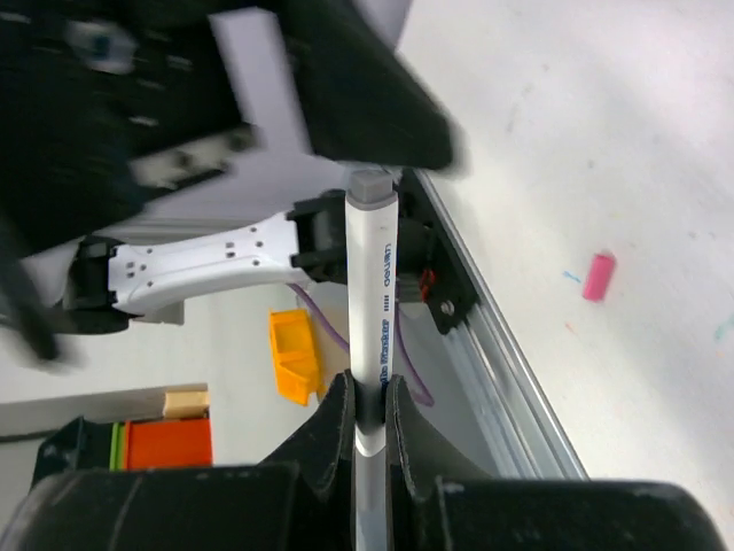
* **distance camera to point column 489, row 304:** 16 inches
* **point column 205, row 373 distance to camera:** 83 inches
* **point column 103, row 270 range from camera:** 17 inches
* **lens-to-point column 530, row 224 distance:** 15 inches
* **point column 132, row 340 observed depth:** 82 inches
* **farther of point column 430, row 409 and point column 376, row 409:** point column 430, row 409
